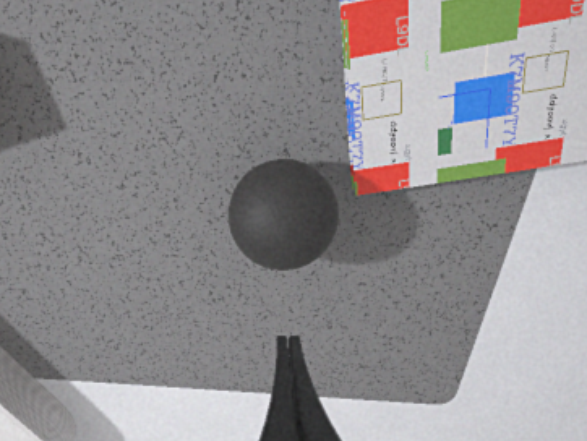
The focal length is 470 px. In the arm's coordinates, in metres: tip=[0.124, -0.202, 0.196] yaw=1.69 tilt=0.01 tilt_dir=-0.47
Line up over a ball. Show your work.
Ball: at (282, 214)
Going straight down, the gripper lands at: (279, 228)
Offset right in the image ≈ 0.002 m
Offset up in the image ≈ 0.007 m
Image right, in the arm's axes = (cos(yaw), sin(yaw)) = (cos(1.69), sin(1.69)) = (-0.119, 0.993)
Image up, in the arm's axes = (-sin(yaw), cos(yaw)) = (-0.993, -0.119)
Move = offset right × image right + offset up × image up = 0.002 × (-0.119, 0.993) + 0.007 × (-0.993, -0.119) = (-0.007, 0.001) m
Target = tip + move = (0.124, -0.202) + (-0.007, 0.001) = (0.117, -0.201) m
Length of the move = √((-0.007)² + 0.001²) = 0.007 m
Lined up already (within 0.02 m)? 0.007 < 0.02, so yes
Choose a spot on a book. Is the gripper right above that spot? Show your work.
Book: at (497, 73)
Going straight down, the gripper lands at: (279, 228)
Offset right in the image ≈ 0.120 m
Offset up in the image ≈ 0.071 m
Image right, in the arm's axes = (cos(yaw), sin(yaw)) = (cos(1.69), sin(1.69)) = (-0.119, 0.993)
Image up, in the arm's axes = (-sin(yaw), cos(yaw)) = (-0.993, -0.119)
Move = offset right × image right + offset up × image up = 0.120 × (-0.119, 0.993) + 0.071 × (-0.993, -0.119) = (-0.085, 0.111) m
Target = tip + move = (0.124, -0.202) + (-0.085, 0.111) = (0.039, -0.091) m
Length of the move = √((-0.085)² + 0.111²) = 0.140 m
Lined up (within 0.02 m)? 0.140 ≥ 0.02, so no
